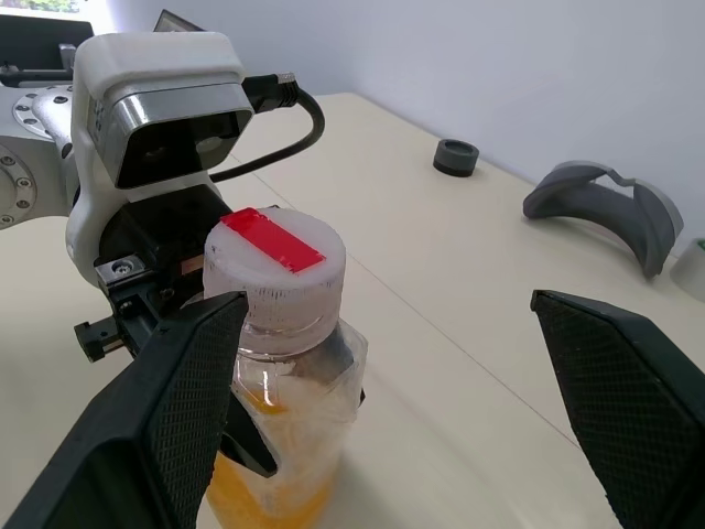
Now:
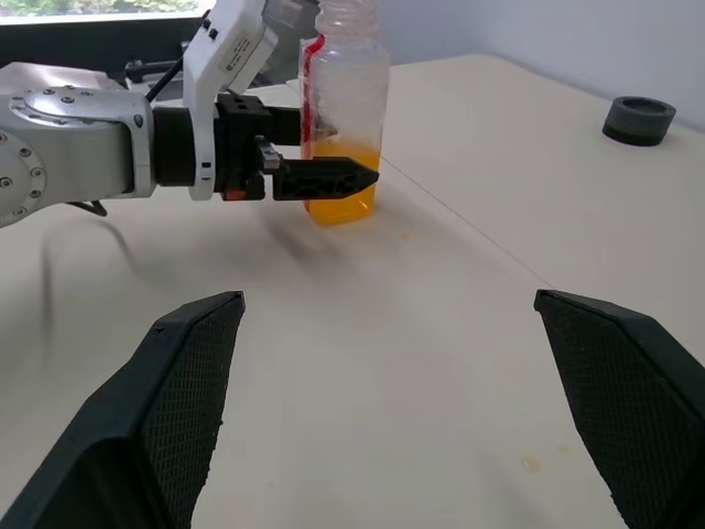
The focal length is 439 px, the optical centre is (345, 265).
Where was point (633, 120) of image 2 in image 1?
[453, 158]
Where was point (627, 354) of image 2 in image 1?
on the gripper
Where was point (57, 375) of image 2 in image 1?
out of view
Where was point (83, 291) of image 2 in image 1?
out of view
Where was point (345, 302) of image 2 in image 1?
hidden
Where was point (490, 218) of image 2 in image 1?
[340, 227]
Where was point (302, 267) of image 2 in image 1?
hidden
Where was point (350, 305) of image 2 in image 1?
hidden
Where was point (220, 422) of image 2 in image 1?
on the gripper
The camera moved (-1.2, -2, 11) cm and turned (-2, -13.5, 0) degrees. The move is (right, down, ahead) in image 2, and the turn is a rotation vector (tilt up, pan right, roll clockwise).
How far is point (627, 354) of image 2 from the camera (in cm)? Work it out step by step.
Same point in image 1: it moves with the camera, so can't triangulate
Depth ≈ 7.2 cm
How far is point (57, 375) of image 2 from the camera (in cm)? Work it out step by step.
Same point in image 1: out of view, so can't triangulate
Depth ≈ 23.5 cm
